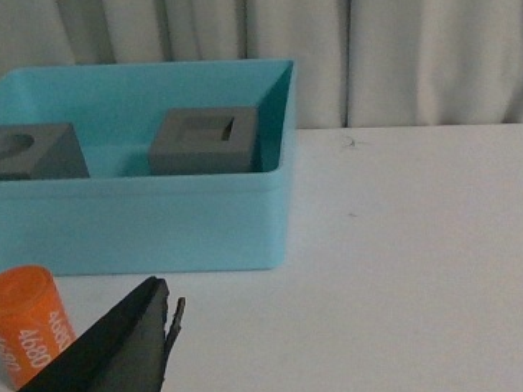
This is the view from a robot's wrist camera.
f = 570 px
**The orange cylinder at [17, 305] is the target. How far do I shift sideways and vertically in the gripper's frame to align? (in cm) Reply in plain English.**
To line the gripper up with the orange cylinder at [17, 305] in its own frame, it should move 20.0 cm to the left and 18.5 cm down.

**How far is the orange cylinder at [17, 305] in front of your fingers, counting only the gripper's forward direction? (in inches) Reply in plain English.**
Along the tool axis, the orange cylinder at [17, 305] sits beyond the tool tip by 7.0 in.

